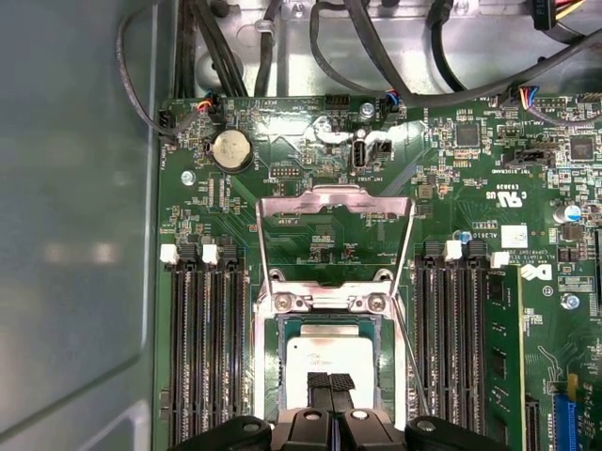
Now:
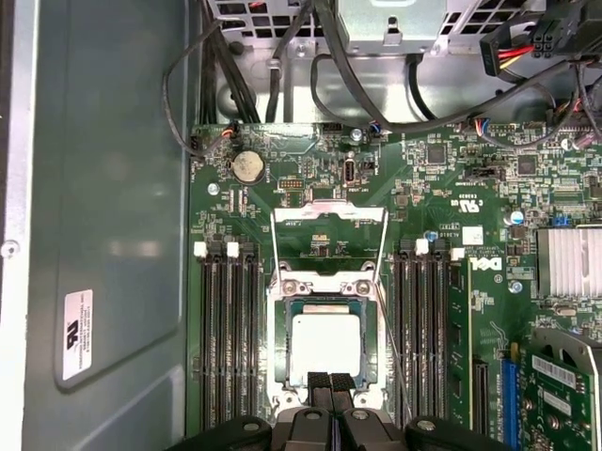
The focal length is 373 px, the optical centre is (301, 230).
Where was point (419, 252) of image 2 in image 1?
[449, 257]
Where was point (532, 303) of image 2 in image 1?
[592, 323]
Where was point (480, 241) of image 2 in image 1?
[523, 244]
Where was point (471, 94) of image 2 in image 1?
[507, 62]
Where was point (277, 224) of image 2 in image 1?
[265, 220]
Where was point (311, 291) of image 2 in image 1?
[311, 307]
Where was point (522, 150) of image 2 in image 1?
[575, 129]
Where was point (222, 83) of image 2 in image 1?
[202, 50]
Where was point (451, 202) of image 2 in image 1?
[487, 194]
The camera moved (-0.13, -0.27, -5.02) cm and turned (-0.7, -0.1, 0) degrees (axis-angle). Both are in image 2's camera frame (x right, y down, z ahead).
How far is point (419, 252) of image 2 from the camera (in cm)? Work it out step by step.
Same point in image 1: (449, 257)
Lens distortion: small
Without the rotation = (449, 257) rotated by (0.7, 0.1, 0) degrees = (450, 252)
Disparity in x = 450 - 419 = 31 px
Pixels from centre = 450 - 301 = 149 px
Depth = (focal length * move right - pixels from centre * move ahead) / disparity = (373 * (-0.13) - 149 * (-5.02)) / 31 = (-48.49 - (-747.98)) / 31 = 699.49 / 31 = 22.6 cm
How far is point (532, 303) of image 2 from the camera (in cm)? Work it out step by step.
Same point in image 1: (592, 323)
Lens distortion: small
Without the rotation = (592, 323) rotated by (0.7, 0.1, 0) degrees = (592, 318)
Disparity in x = 592 - 532 = 60 px
Pixels from centre = 592 - 301 = 291 px
Depth = (focal length * move right - pixels from centre * move ahead) / disparity = (373 * (-0.13) - 291 * (-5.02)) / 60 = (-48.49 - (-1460.82)) / 60 = 1412.33 / 60 = 23.5 cm
